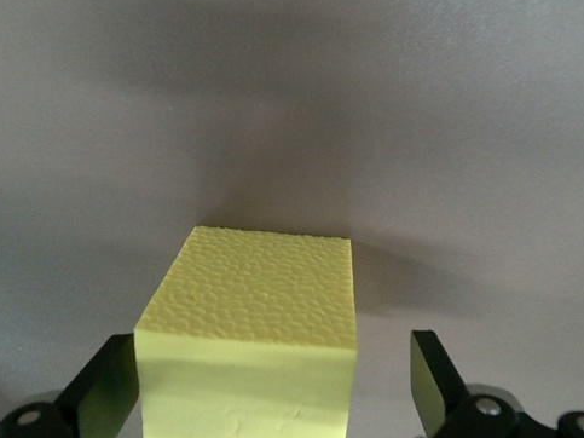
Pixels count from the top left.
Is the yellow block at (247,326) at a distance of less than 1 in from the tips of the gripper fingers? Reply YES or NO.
NO
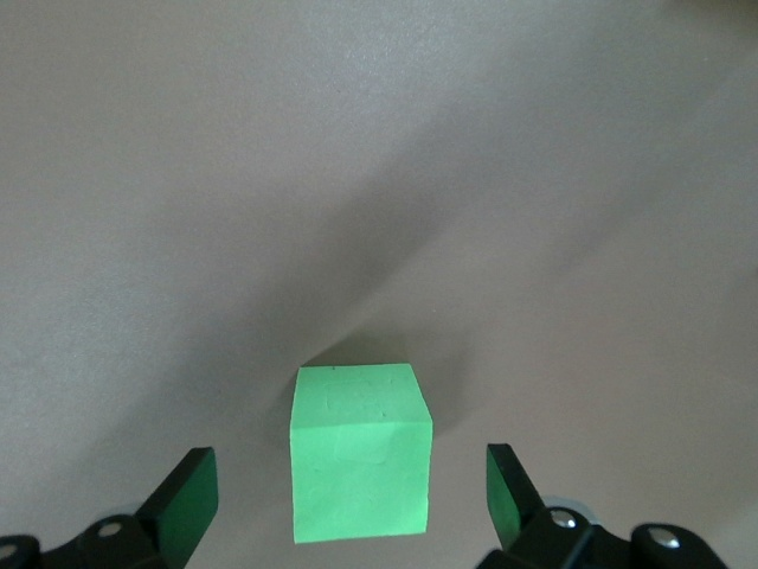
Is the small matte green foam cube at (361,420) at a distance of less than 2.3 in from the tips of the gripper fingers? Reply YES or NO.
YES
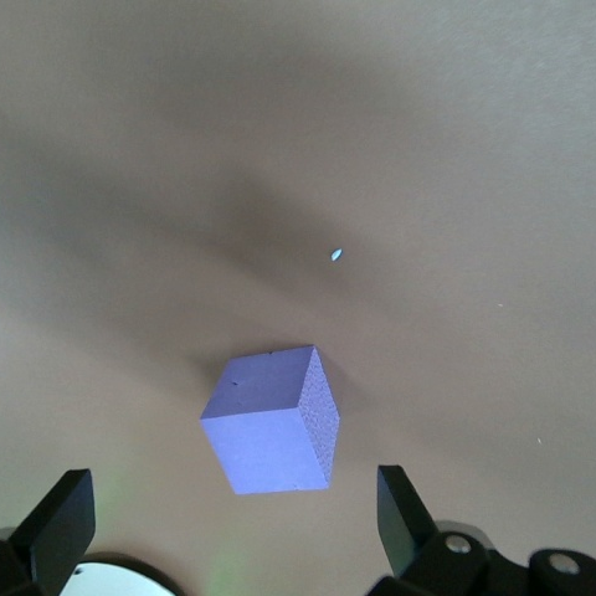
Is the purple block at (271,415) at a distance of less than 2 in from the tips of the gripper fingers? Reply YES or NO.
NO
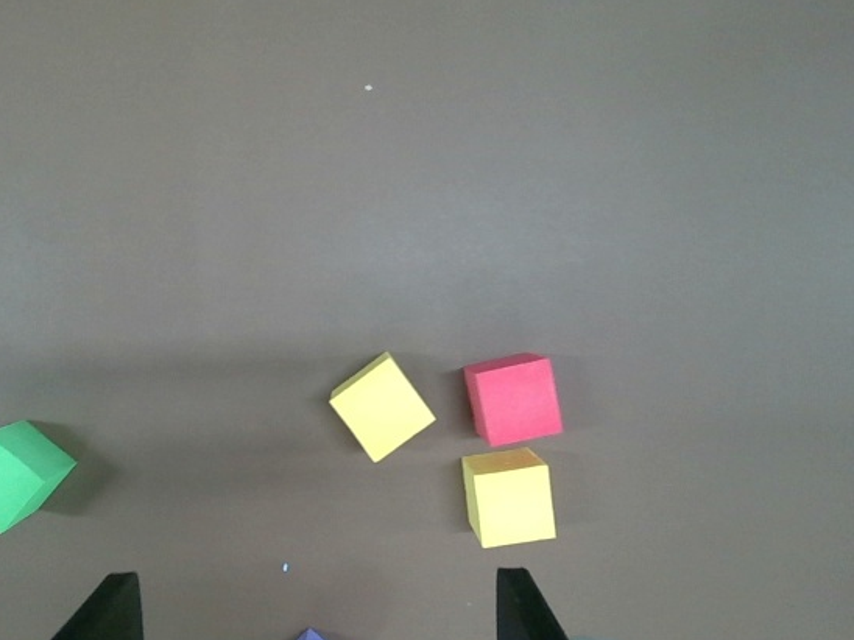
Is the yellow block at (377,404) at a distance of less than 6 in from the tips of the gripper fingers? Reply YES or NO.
NO
